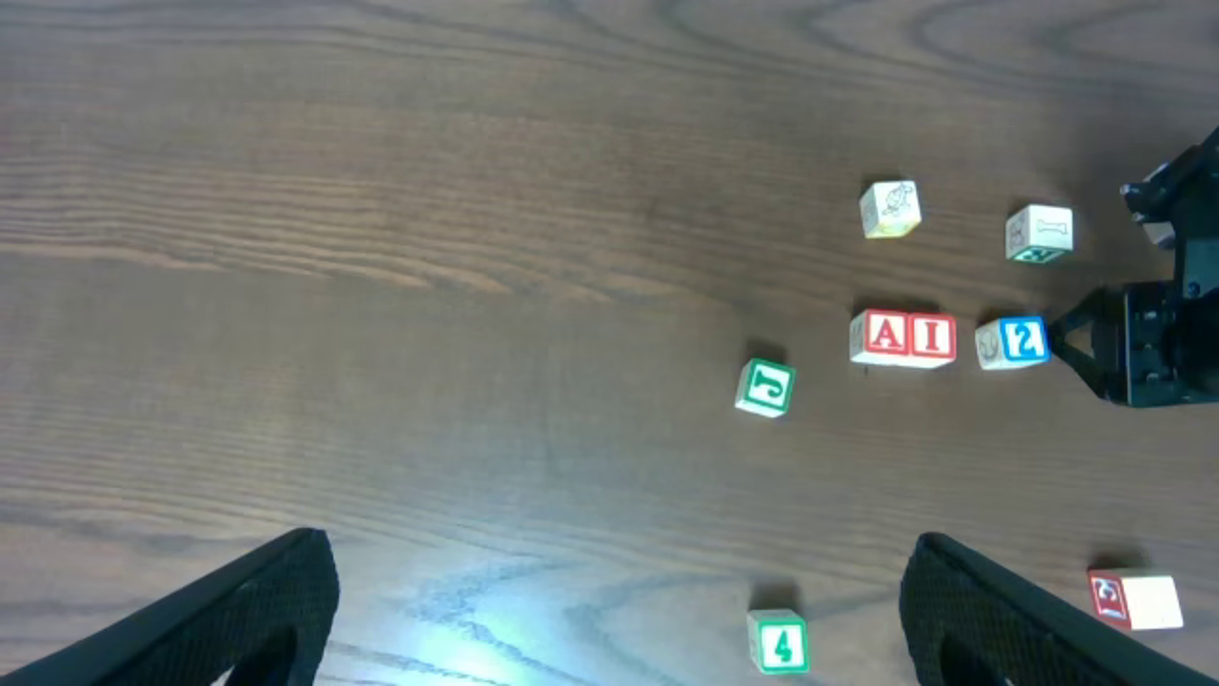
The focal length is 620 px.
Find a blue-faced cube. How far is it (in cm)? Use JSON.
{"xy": [1010, 340], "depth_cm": 40.5}
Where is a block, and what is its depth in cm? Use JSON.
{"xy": [776, 625], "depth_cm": 37.0}
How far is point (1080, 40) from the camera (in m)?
0.49
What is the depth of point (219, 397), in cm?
43.9
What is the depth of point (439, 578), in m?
0.41
